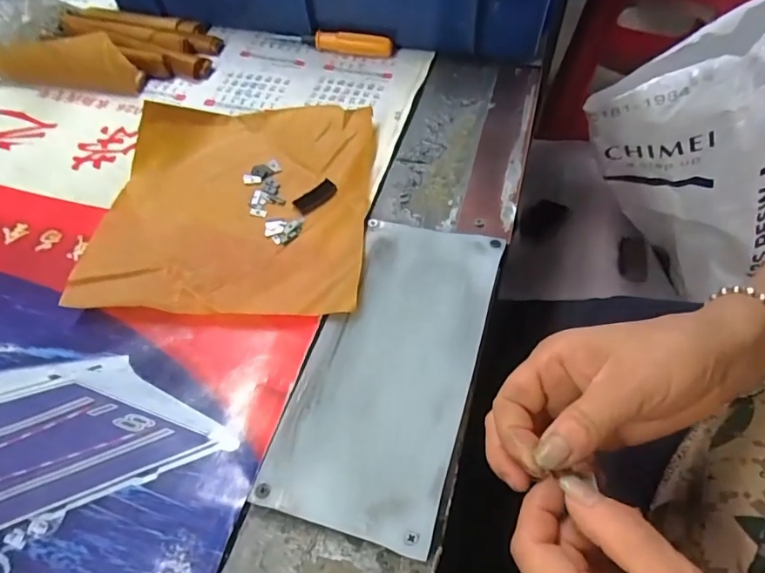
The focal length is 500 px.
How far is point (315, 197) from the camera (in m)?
0.36
